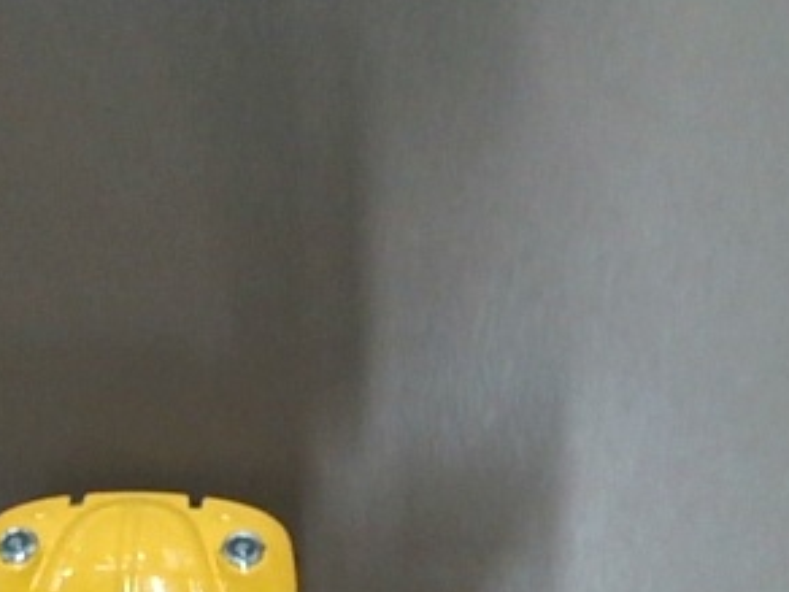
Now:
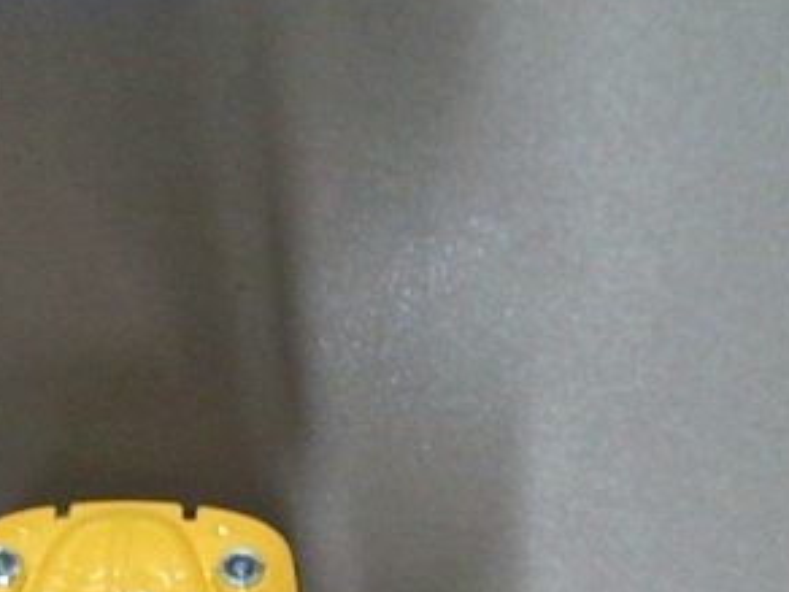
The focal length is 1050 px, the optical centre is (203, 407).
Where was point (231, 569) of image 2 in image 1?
moved
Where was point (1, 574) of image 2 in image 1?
moved
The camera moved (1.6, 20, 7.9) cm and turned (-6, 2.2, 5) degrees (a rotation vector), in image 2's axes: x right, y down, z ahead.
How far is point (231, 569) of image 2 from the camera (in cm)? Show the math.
Match in image 1: it moved, so can't triangulate
Depth ≈ 13.3 cm
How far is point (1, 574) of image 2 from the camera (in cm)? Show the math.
Match in image 1: it moved, so can't triangulate
Depth ≈ 13.2 cm
